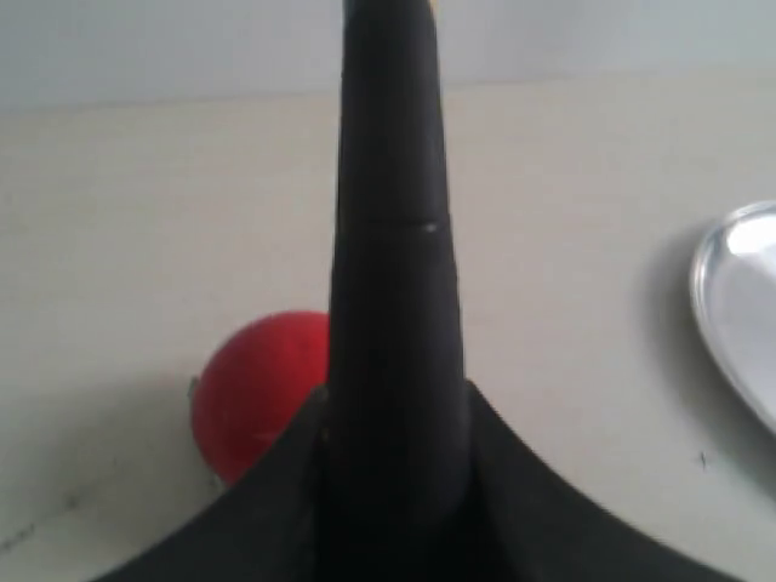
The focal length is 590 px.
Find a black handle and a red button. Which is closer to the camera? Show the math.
Black handle: at (394, 304), depth ≈ 8.5 cm
Red button: at (257, 391), depth ≈ 23.4 cm
Depths: 8.5 < 23.4
Closer to the camera: black handle
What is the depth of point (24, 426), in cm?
29.0
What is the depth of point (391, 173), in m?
0.092
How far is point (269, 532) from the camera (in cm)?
6.6
